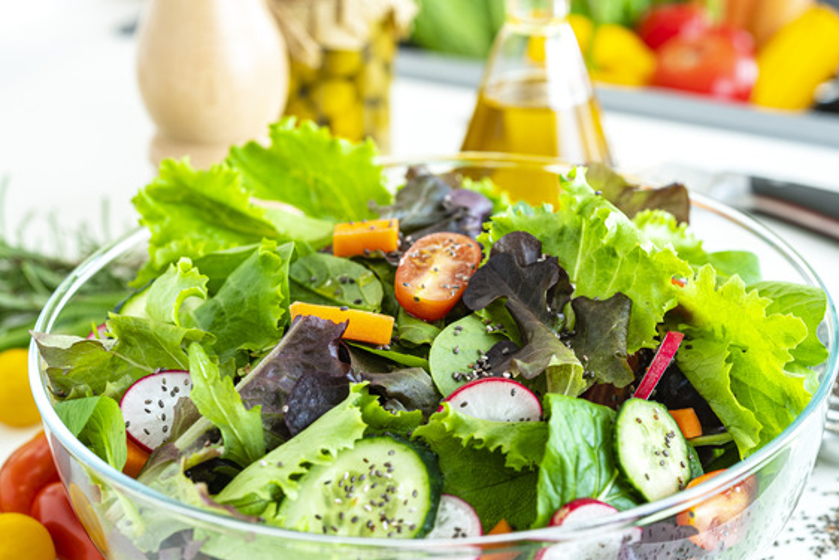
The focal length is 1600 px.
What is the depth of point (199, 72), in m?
0.678
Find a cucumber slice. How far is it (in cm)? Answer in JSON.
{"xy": [369, 492], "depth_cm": 42.5}
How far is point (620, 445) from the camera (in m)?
0.437
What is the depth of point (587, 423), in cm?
44.3
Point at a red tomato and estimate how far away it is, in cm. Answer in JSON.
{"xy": [709, 63], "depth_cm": 106.3}
